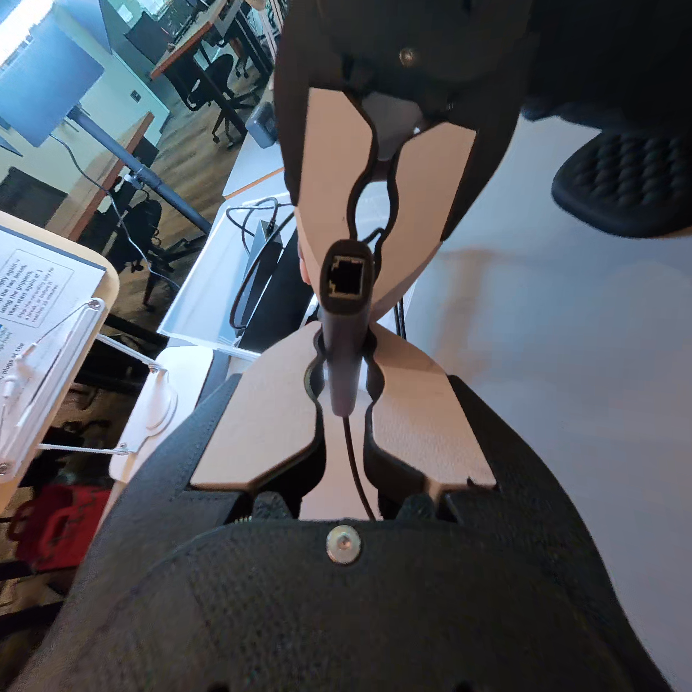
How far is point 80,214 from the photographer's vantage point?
136.9 centimetres

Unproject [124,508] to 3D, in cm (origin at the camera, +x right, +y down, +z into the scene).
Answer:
(-4.4, 3.3, 5.8)

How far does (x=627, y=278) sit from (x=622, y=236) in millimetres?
41

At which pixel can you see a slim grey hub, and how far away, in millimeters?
(342, 359), 112 millimeters

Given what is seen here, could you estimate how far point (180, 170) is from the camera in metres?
3.60

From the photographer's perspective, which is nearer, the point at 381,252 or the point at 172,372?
the point at 381,252

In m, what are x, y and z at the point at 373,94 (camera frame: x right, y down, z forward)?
(0.011, -0.104, 0.120)

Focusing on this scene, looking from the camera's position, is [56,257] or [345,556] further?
[56,257]

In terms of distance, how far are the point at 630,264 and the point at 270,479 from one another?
325 mm

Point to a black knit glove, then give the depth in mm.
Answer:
[629, 180], 250 mm

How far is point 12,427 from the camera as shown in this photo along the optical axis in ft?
1.00

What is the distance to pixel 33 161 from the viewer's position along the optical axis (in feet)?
11.38

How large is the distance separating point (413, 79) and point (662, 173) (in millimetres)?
275

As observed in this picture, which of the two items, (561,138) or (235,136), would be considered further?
(235,136)

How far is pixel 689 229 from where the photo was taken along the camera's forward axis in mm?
231

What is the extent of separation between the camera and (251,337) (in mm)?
325

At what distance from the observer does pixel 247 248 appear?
44.9 cm

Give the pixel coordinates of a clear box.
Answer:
[209,299]

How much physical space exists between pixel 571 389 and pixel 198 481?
0.27 metres

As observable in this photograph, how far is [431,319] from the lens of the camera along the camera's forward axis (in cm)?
31.1

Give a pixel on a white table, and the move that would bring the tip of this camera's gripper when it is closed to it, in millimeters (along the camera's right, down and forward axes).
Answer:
(561, 374), offset (174, 32, 90)
